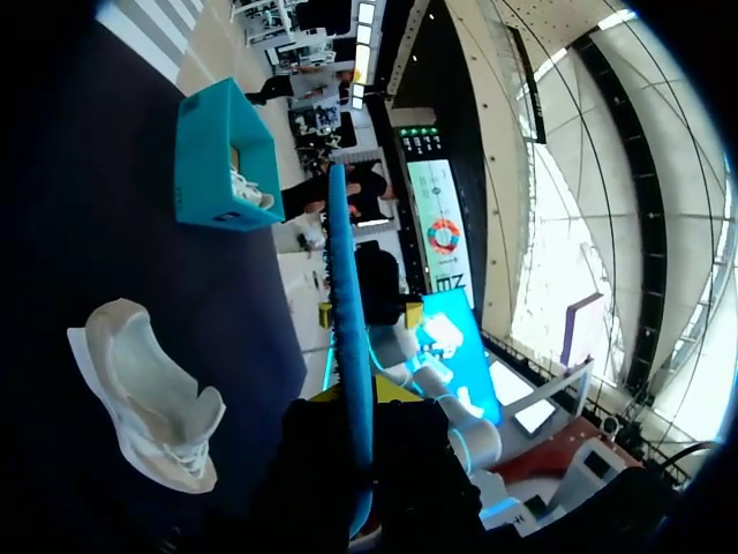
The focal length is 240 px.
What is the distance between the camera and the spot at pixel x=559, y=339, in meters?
3.662 m.
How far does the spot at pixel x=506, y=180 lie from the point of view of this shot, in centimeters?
547.5 cm.
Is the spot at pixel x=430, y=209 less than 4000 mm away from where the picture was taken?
No.
